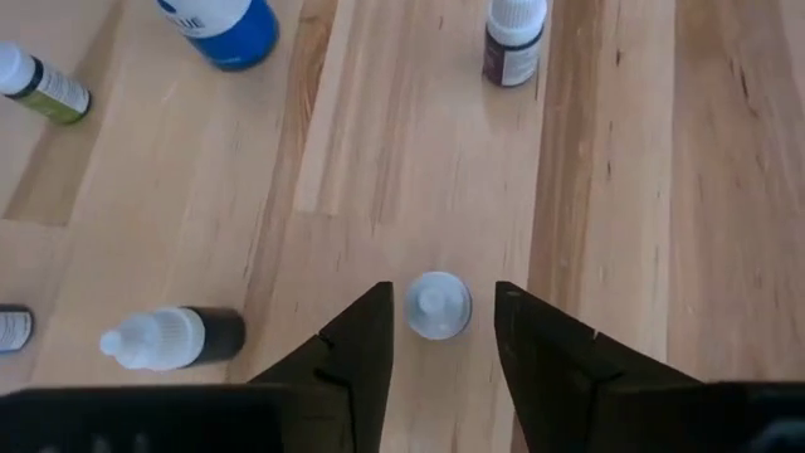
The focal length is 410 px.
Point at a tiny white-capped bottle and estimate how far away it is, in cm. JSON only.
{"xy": [34, 83], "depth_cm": 15.3}
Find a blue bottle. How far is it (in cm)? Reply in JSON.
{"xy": [230, 27], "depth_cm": 14.7}
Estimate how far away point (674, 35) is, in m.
0.148
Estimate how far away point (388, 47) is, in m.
0.163
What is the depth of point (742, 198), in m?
0.133
